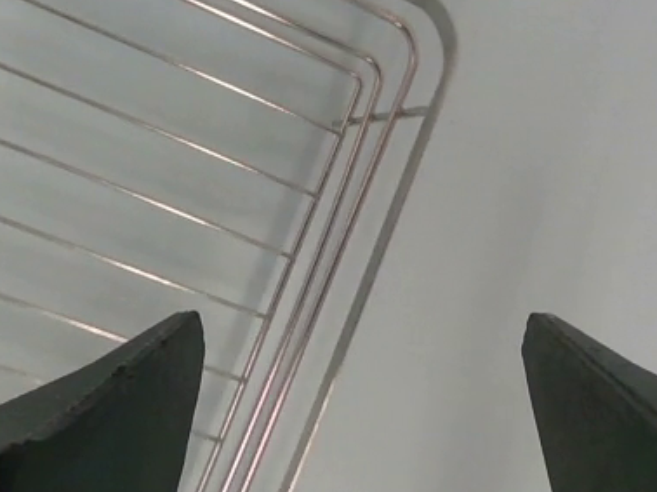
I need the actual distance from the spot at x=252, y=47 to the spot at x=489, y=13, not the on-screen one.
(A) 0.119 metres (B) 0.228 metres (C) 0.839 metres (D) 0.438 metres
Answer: (A)
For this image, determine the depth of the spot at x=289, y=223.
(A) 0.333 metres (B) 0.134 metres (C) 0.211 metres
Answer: (A)
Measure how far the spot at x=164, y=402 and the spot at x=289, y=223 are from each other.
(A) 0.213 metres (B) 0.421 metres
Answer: (A)
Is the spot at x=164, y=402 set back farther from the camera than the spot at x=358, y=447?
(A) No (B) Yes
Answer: (A)
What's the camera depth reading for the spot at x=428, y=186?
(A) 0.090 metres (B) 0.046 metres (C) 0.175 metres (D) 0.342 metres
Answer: (D)
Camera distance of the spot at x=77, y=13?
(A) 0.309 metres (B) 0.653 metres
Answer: (A)
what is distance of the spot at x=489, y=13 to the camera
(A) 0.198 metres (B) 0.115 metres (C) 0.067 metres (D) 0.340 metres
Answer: (D)
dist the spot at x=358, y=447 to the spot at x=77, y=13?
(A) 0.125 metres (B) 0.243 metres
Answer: (B)
